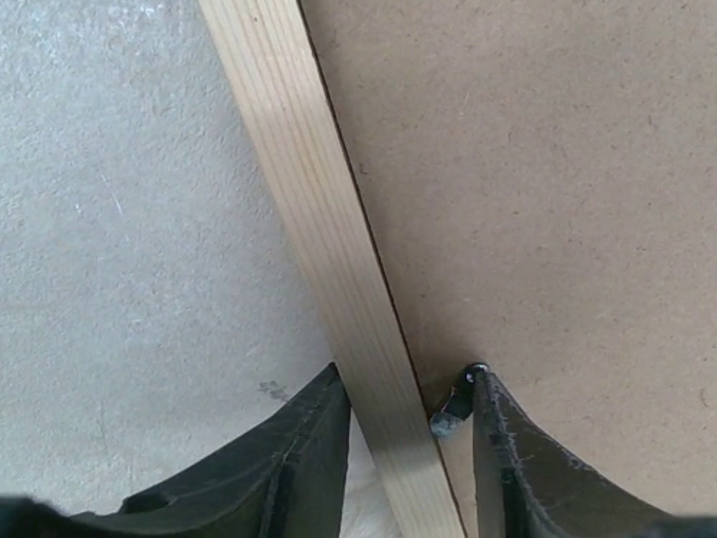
- Check which of the point at column 68, row 406 and the point at column 637, row 153 is farther from the camera.
1) the point at column 68, row 406
2) the point at column 637, row 153
- 1) the point at column 68, row 406
- camera to the point at column 398, row 89 longer than camera to the point at column 372, row 435?
1) Yes
2) No
- 2) No
- Give me the range from the camera to the point at column 256, row 141.
1) 0.038 meters
2) 0.118 meters
3) 0.067 meters
- 2) 0.118 meters
